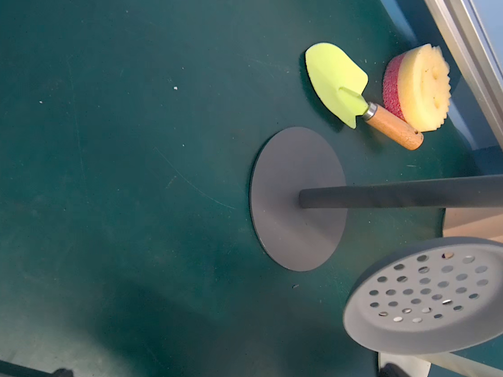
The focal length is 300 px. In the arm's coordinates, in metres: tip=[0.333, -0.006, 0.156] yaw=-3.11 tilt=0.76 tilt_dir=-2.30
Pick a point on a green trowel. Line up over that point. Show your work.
Green trowel: pixel (337, 81)
Spot straight below the gripper: (115, 287)
Gap right in the picture ~ 0.228 m
Gap up in the picture ~ 0.186 m
Picture right, in the arm's axes = (cos(yaw), sin(yaw)) = (cos(-3.11), sin(-3.11)) = (-1.000, -0.032)
Picture up, in the arm's axes = (-sin(yaw), cos(yaw)) = (0.032, -1.000)
Move = gap right * picture right + gap up * picture up = 0.228 * (-1.000, -0.032) + 0.186 * (0.032, -1.000) = (-0.222, -0.193) m
New position = tip + move = (0.333, -0.006) + (-0.222, -0.193) = (0.111, -0.199) m
Distance to move = sqrt((-0.222)**2 + (-0.193)**2) = 0.294 m
Lined up to begin with (within 0.02 m)? 0.294 >= 0.02, so no
